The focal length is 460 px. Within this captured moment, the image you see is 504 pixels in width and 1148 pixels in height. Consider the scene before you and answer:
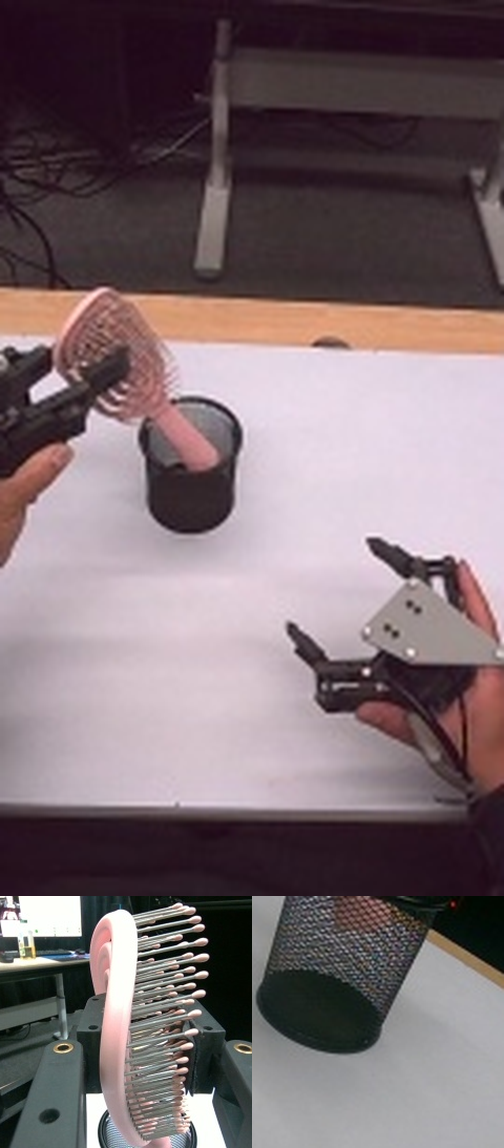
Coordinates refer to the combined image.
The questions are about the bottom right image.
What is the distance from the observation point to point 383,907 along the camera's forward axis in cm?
22.0

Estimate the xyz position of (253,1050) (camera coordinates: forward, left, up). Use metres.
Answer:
(0.240, 0.068, -0.015)

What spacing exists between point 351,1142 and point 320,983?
8.5cm

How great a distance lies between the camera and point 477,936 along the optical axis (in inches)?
74.29

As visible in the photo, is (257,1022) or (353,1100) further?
(257,1022)

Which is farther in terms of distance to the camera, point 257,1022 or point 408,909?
point 257,1022

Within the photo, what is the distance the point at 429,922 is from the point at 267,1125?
132 mm

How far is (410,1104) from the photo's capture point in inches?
10.04

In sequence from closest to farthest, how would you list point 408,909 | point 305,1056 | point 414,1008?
point 408,909
point 305,1056
point 414,1008

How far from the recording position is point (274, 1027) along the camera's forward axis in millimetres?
263

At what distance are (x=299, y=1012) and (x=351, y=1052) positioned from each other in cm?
4.1

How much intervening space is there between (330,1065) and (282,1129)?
0.200ft

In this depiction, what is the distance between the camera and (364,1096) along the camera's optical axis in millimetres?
245

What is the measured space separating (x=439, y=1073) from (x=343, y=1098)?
7.8 cm

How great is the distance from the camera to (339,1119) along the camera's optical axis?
223 millimetres

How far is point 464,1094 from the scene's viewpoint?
283 mm

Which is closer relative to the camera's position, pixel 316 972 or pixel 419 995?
pixel 316 972

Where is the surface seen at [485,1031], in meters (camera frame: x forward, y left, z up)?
(0.366, -0.083, -0.008)

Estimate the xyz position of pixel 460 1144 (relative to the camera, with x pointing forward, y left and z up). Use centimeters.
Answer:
(24.4, -4.3, -6.5)

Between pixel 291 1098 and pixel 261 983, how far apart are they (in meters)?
0.106

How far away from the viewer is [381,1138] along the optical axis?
22.4 cm

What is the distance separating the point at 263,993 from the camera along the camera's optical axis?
0.271m

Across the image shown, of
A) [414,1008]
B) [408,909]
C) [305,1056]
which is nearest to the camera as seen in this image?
[408,909]
